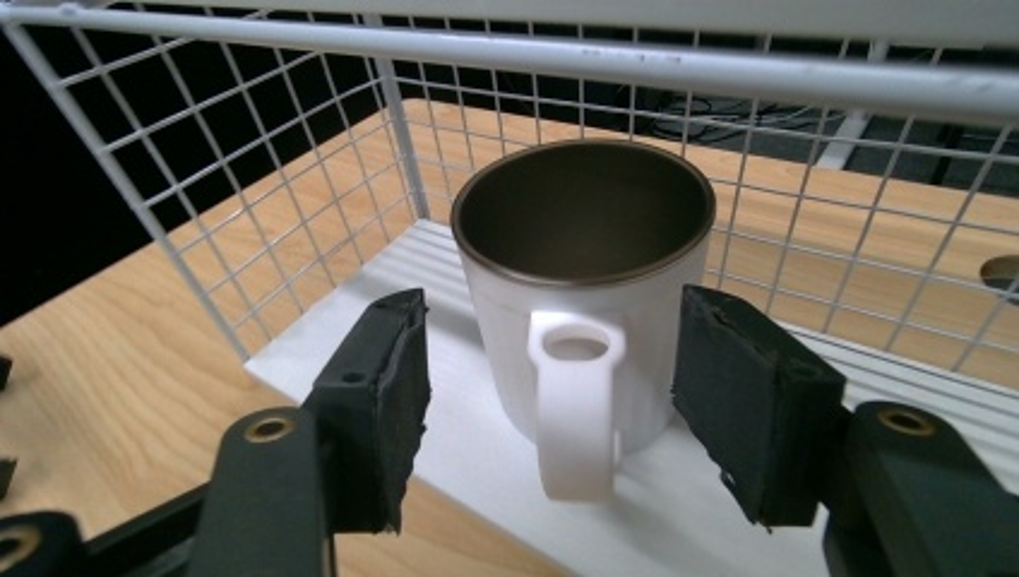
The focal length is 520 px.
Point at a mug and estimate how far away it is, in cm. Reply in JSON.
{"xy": [582, 219], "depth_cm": 22.2}
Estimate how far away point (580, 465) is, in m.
0.13
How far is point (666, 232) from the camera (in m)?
0.20
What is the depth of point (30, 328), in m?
0.36
